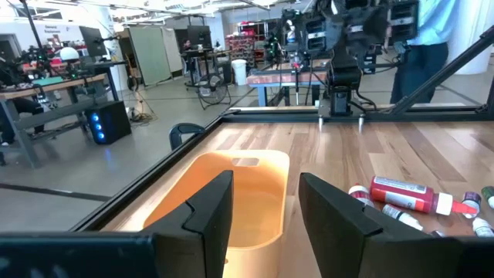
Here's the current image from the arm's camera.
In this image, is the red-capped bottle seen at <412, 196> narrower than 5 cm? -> yes
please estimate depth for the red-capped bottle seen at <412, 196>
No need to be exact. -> about 34 cm
